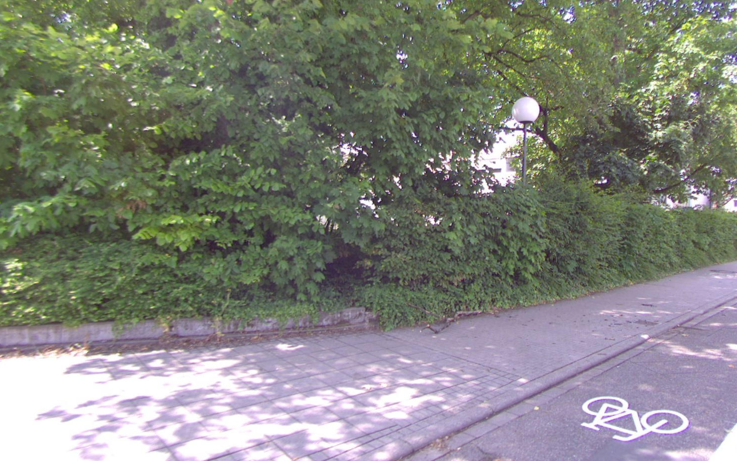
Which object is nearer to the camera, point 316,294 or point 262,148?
point 262,148

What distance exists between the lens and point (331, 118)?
22.0ft

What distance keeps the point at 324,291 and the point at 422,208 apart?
1.78 m

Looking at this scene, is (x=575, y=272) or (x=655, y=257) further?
(x=655, y=257)

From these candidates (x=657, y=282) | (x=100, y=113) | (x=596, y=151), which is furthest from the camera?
(x=596, y=151)

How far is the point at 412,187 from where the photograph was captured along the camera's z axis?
7.14 m

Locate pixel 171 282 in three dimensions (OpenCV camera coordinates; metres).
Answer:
(-2.22, 0.57, 5.63)

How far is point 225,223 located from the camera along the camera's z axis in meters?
6.05

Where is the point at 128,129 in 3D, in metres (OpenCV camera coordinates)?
(-2.98, -1.21, 6.16)

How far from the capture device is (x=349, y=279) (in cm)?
722

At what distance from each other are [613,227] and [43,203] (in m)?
10.6

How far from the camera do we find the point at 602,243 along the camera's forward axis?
1143cm

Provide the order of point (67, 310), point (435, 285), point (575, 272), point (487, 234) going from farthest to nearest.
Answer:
1. point (575, 272)
2. point (487, 234)
3. point (435, 285)
4. point (67, 310)

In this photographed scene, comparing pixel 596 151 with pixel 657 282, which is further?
pixel 596 151

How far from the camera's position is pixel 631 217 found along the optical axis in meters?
12.3

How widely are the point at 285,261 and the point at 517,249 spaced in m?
4.53

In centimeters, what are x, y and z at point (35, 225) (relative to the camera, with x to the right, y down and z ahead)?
(-341, -5, 510)

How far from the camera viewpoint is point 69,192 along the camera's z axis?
554 centimetres

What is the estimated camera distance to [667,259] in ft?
47.3

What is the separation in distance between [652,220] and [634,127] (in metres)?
3.47

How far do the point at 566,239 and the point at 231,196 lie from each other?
6.81 m

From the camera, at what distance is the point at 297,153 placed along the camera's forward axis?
6530 mm

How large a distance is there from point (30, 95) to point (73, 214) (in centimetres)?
186
